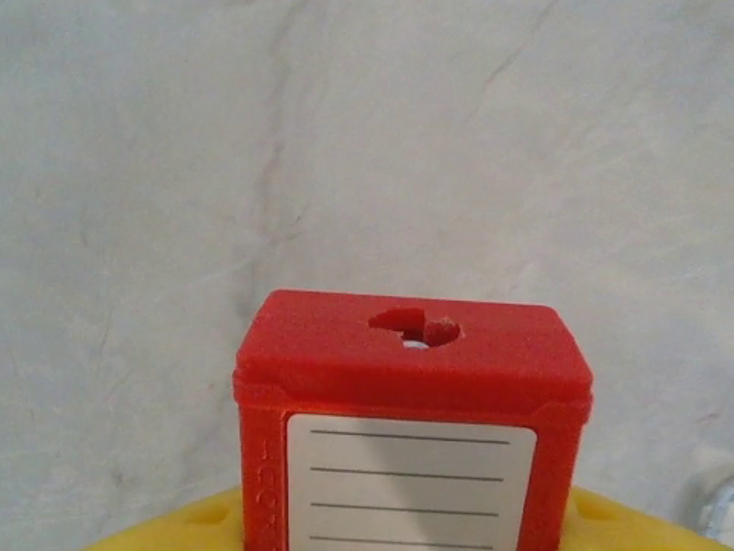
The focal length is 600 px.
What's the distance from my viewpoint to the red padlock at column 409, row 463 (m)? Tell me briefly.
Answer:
The distance from the camera to the red padlock at column 409, row 463 is 0.063 m.
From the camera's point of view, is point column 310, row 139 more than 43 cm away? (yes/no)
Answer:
No.
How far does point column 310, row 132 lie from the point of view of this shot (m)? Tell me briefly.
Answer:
In this image, the depth of point column 310, row 132 is roughly 0.176 m.
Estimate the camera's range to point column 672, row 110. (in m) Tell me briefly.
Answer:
Along the camera's viewing axis, point column 672, row 110 is 0.181 m out.
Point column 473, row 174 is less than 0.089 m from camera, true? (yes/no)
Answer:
No.
